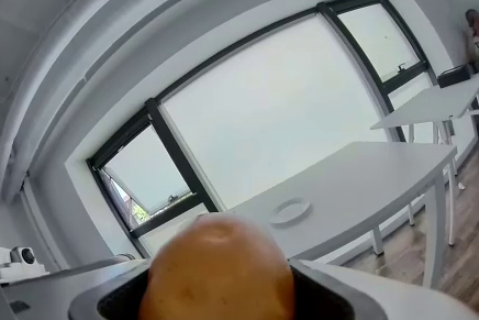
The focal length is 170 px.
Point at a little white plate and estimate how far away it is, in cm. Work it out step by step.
Position in the image: (291, 211)
Opposite edges: (270, 222), (309, 202)
Apparent size = sqrt((309 - 270)**2 + (222 - 202)**2) = 44 px
Real size ~ 14.7 cm
Distance = focal length * real size / apparent size = 170 * 14.7 / 44 = 56.8 cm
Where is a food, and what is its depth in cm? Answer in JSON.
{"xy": [219, 302], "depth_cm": 6.3}
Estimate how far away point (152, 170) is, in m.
1.52
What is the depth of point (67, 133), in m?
1.13
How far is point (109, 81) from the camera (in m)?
0.99
